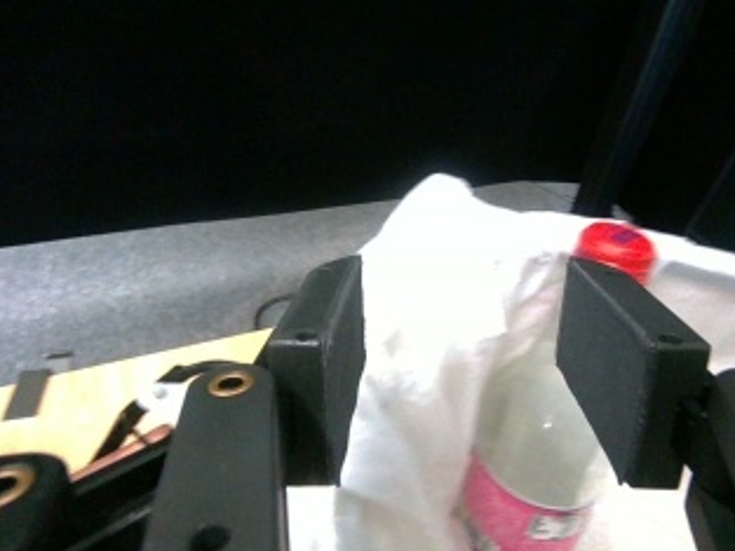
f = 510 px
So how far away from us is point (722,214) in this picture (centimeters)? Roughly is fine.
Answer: approx. 120 cm
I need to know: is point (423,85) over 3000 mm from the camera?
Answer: no
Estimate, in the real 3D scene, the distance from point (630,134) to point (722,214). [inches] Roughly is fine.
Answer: approx. 12 in
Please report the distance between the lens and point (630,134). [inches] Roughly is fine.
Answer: approx. 48 in
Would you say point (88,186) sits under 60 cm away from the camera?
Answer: no
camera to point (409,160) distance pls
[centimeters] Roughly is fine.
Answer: approx. 131 cm
